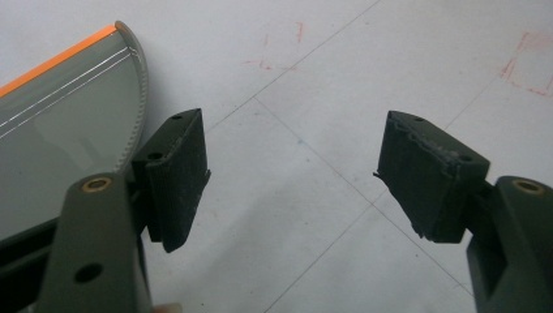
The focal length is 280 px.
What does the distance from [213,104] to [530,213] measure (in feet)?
0.506

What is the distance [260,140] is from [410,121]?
0.086 m

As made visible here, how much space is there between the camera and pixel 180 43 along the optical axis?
7.86 inches

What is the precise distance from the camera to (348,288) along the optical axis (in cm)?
12.6

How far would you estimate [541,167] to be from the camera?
0.140 metres

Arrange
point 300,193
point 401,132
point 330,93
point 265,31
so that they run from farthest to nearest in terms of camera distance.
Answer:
point 265,31
point 330,93
point 300,193
point 401,132

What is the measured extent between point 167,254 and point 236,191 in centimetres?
4.6

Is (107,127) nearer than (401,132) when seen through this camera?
No

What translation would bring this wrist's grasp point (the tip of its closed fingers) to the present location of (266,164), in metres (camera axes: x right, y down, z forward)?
(-0.010, 0.009, 0.047)

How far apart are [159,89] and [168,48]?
3.5 centimetres

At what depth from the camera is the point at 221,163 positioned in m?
0.157

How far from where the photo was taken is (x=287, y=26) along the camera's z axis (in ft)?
0.648

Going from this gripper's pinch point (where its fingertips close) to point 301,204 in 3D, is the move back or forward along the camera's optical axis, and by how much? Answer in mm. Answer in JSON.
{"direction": "forward", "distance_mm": 36}

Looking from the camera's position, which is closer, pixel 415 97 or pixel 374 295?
pixel 374 295

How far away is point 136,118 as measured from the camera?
17.4cm

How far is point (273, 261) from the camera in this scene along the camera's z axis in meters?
0.133

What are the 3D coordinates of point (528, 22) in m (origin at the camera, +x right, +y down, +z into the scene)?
(0.160, -0.085, 0.179)

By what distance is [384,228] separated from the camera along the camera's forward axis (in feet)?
0.444

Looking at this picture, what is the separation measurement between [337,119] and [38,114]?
190mm

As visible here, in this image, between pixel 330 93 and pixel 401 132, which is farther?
pixel 330 93

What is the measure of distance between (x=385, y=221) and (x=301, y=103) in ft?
0.264

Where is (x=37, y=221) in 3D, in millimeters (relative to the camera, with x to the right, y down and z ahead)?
(-129, 35, 151)

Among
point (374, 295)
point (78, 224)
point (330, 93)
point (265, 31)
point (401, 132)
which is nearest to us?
point (78, 224)

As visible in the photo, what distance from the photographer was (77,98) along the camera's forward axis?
18.5 cm

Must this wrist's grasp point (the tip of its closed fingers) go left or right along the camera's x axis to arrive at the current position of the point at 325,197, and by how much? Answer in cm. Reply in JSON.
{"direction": "right", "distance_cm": 2.0}

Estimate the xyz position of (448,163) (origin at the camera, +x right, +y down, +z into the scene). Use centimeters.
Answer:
(4.5, 0.2, 7.4)

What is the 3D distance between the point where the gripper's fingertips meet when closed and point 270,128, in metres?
0.058
